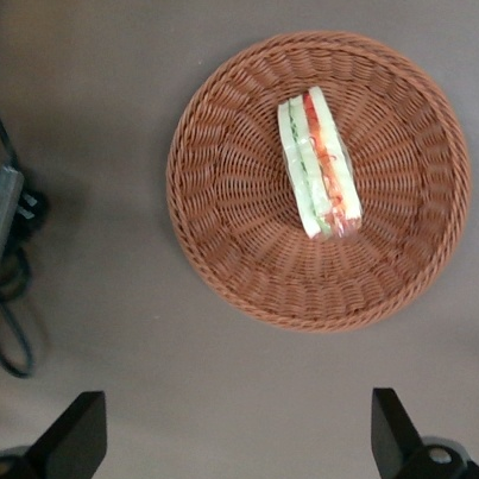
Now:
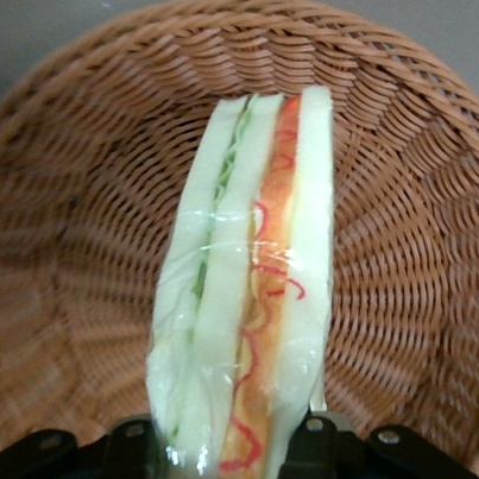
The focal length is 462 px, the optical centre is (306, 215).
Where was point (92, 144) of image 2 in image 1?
[217, 132]
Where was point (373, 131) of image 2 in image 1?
[351, 80]
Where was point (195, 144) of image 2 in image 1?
[265, 116]
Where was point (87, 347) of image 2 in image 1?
[244, 233]
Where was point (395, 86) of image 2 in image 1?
[351, 56]
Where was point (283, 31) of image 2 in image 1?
[291, 49]
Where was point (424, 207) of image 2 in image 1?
[390, 110]
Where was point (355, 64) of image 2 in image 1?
[329, 52]
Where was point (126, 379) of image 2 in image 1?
[267, 245]
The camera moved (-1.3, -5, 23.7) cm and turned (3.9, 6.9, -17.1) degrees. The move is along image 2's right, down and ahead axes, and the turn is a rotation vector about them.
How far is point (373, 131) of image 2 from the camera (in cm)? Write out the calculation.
In image 1: (351, 80)
Lens distortion: small
Without the rotation = (351, 80) rotated by (-3.9, -6.9, 17.1) degrees = (328, 125)
Disparity in x = 328 - 373 = -45 px
Pixels from centre = 328 - 306 = 22 px
Depth = (focal length · move right - pixels from centre · move ahead) / disparity = (462 · (-1.3) - 22 · 23.7) / (-45) = (-600.6 - 521.4) / (-45) = -1122 / (-45) = 24.9 cm
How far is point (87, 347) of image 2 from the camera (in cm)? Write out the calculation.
In image 1: (244, 233)
Lens distortion: small
Without the rotation = (244, 233) rotated by (-3.9, -6.9, 17.1) degrees = (179, 237)
Disparity in y = 237 - 347 = -110 px
Pixels from centre = 237 - 215 = 22 px
Depth = (focal length · move down - pixels from centre · move ahead) / disparity = (462 · (-5) - 22 · 23.7) / (-110) = (-2310 - 521.4) / (-110) = -2831.4 / (-110) = 25.7 cm
